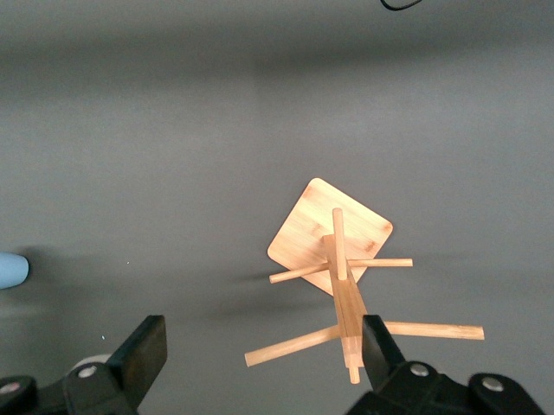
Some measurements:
**Determine whether the surface at (9, 316) is positioned at a distance of less than 300 millimeters from the camera.**
nope

**I'm wondering how far the surface at (424, 151) is from the surface at (275, 27).**
about 321 millimeters

**is the surface at (220, 68) nearer to camera compared to the surface at (436, 390)**
nope

**Please report the distance between the lens and the surface at (200, 339).**
about 629 millimeters

**i need the depth for the surface at (424, 151)**
about 554 millimeters

**Estimate how far from the lens the surface at (275, 27) is.**
about 548 millimeters

